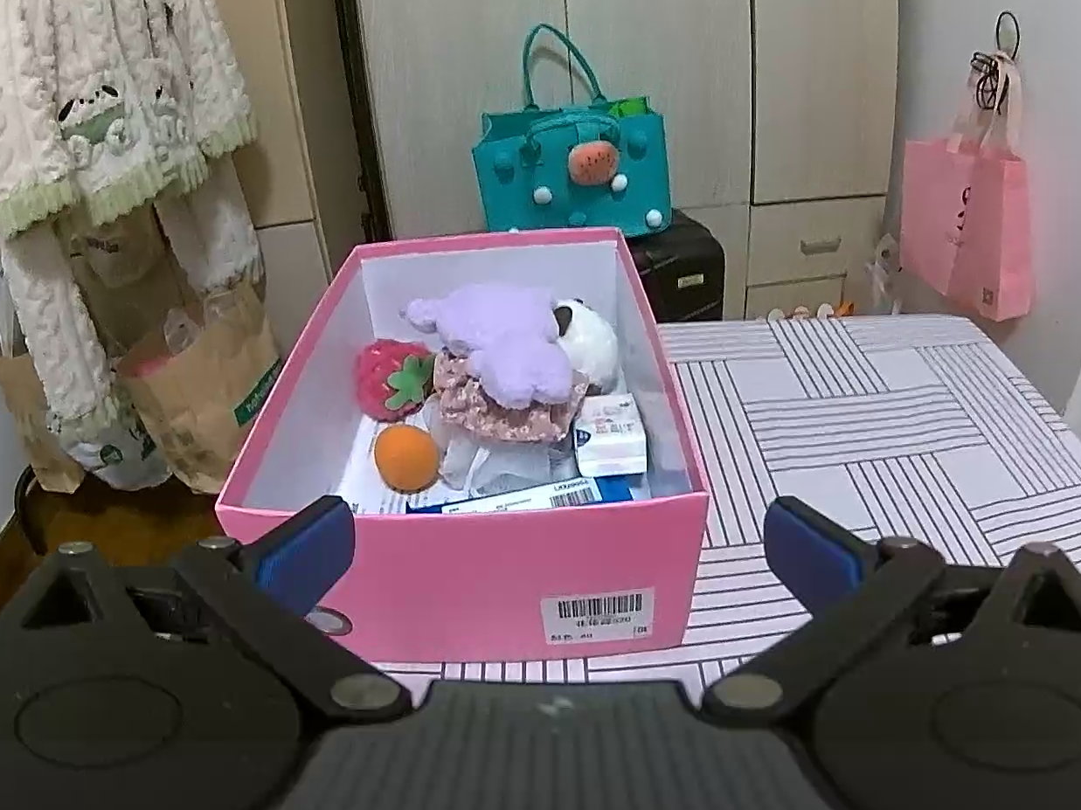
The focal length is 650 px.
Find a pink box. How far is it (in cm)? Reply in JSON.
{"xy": [460, 585], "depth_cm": 25.8}
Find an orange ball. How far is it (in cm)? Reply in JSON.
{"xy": [406, 456], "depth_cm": 39.4}
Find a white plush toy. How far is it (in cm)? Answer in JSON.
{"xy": [586, 337], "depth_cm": 44.3}
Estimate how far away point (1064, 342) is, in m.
0.78
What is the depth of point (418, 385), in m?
0.47
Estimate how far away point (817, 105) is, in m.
1.16
